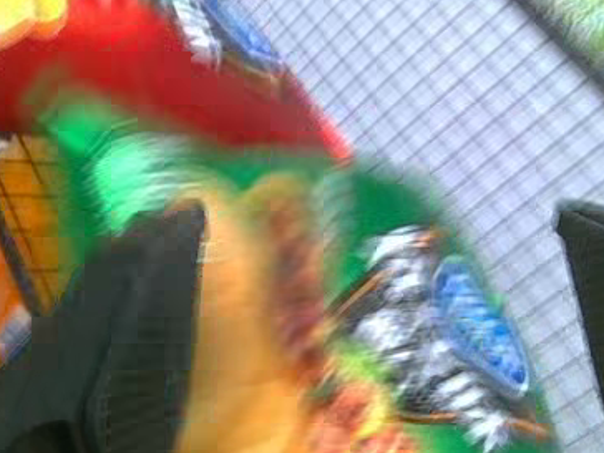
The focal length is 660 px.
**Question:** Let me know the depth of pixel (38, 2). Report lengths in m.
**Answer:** 0.185

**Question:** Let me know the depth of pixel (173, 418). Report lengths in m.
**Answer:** 0.084

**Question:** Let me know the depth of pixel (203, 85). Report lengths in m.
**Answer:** 0.236

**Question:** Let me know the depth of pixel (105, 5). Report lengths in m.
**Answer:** 0.207

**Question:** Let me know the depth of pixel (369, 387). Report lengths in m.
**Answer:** 0.181

